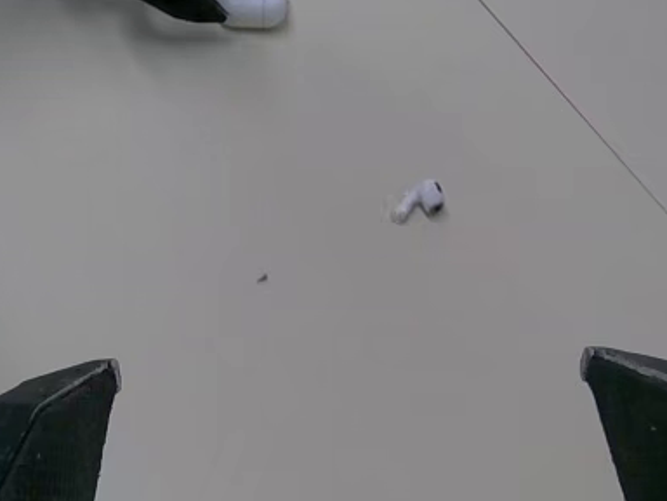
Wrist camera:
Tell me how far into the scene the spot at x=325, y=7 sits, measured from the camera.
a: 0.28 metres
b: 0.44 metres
b
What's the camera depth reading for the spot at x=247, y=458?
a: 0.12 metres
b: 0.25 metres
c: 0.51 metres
b
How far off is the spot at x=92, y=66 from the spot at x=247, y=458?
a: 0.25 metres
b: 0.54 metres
a
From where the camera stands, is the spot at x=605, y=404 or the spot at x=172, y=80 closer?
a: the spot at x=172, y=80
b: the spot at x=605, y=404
b
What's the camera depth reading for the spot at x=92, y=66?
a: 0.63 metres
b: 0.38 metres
b
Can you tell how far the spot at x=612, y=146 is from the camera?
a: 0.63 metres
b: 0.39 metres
b
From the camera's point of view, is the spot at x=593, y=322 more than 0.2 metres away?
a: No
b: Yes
b
